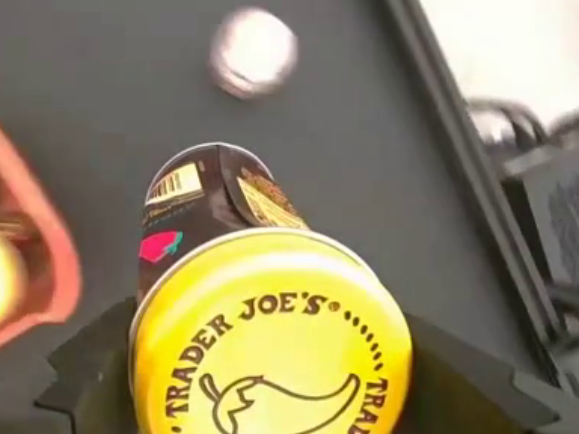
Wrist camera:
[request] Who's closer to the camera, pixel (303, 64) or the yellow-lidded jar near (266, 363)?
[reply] The closer one is the yellow-lidded jar near (266, 363).
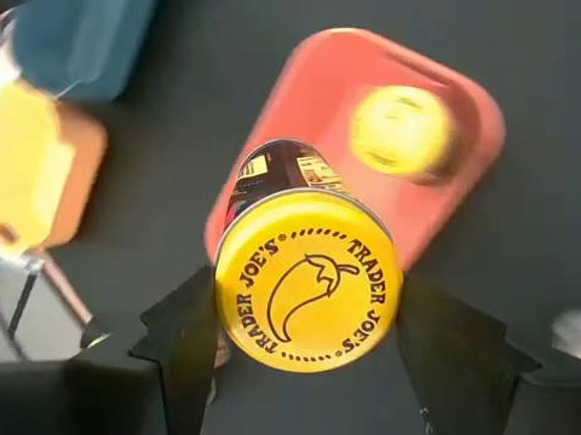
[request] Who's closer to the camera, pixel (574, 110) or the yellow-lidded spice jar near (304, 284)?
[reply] The closer one is the yellow-lidded spice jar near (304, 284).
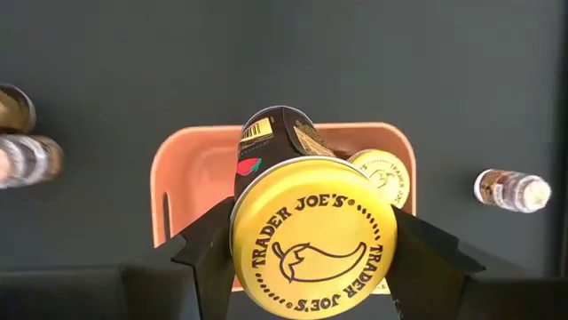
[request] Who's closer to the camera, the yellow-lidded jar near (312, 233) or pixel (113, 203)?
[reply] The closer one is the yellow-lidded jar near (312, 233).
